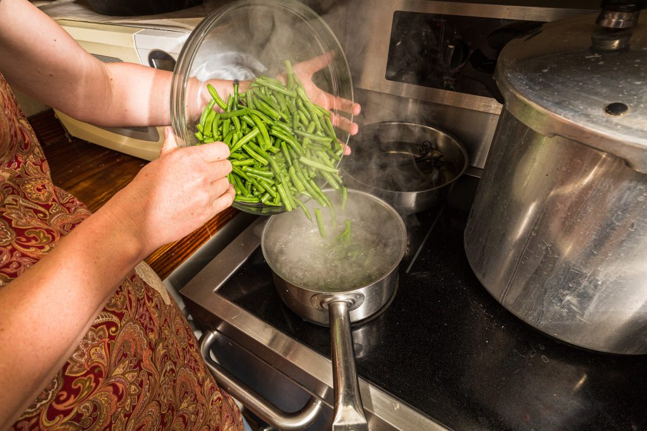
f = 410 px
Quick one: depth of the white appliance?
approx. 66.1 cm
